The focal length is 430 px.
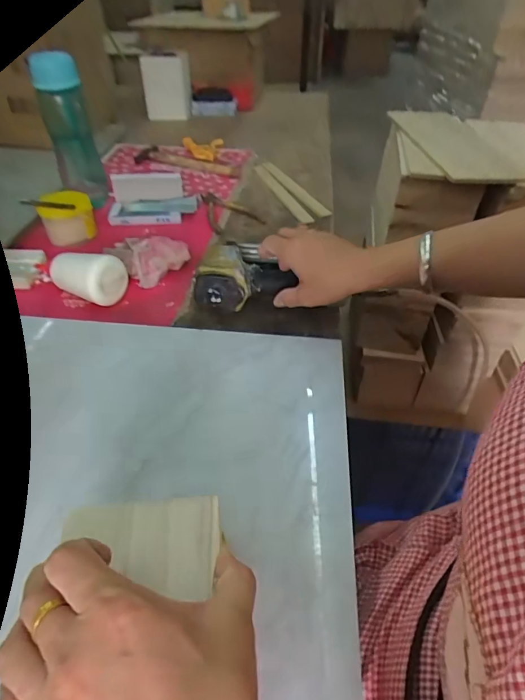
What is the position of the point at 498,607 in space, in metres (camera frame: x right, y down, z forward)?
(0.082, 0.089, 0.148)

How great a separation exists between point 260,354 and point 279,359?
0.076 ft

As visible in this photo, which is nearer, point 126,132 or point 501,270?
point 501,270

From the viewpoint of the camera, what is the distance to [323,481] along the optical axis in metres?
0.374

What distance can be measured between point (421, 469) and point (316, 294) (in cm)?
60.0

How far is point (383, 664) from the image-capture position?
0.947 ft

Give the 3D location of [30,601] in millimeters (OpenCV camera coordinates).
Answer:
(-117, 127, 217)

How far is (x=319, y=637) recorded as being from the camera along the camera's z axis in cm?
28.9

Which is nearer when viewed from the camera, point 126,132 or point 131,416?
point 131,416

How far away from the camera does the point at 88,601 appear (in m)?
0.198

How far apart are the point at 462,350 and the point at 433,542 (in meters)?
0.427

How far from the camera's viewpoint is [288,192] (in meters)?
0.830

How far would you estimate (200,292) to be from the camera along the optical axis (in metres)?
0.531

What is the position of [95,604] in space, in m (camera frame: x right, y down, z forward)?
(-0.077, 0.117, 0.197)

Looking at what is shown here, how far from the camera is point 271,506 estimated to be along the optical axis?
36.2 centimetres

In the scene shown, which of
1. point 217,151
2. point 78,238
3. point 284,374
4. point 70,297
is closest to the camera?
point 284,374

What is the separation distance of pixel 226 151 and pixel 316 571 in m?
0.911

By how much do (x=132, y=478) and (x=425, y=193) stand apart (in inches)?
18.33

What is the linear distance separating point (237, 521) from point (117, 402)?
0.571ft

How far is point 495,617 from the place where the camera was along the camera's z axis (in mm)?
148

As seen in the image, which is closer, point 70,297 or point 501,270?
point 501,270

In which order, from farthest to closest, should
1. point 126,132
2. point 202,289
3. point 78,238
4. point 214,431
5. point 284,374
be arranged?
point 126,132 > point 78,238 > point 202,289 > point 284,374 > point 214,431

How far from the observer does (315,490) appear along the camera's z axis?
0.368 m
